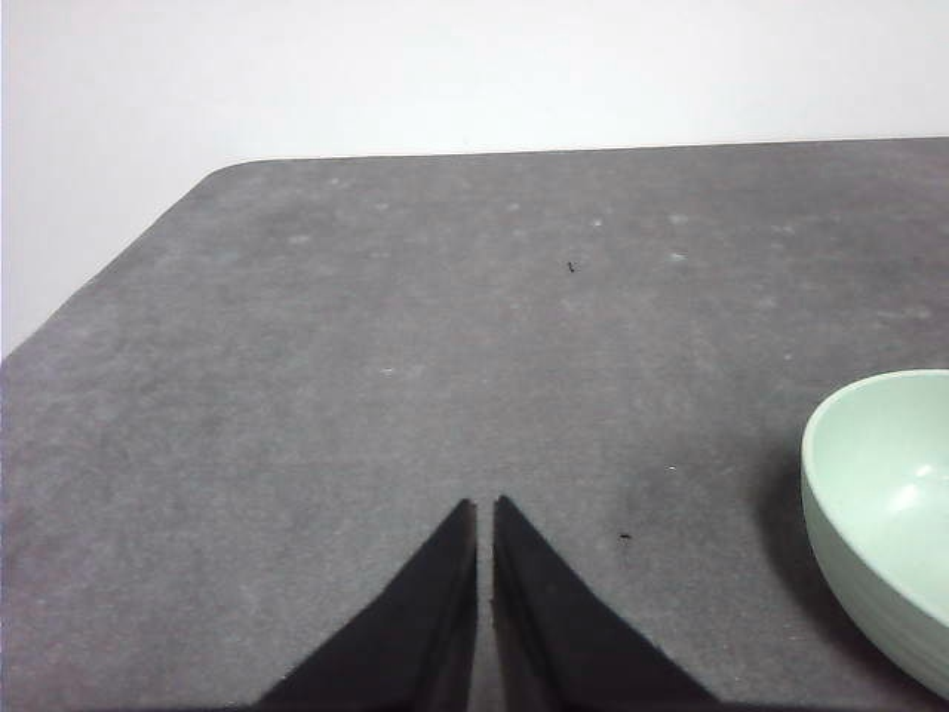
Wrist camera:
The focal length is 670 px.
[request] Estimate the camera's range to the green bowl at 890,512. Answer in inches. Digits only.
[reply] 10.5
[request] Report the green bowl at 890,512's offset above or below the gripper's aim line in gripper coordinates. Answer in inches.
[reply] 3.2 down
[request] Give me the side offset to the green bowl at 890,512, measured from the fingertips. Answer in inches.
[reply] 6.3 to the right
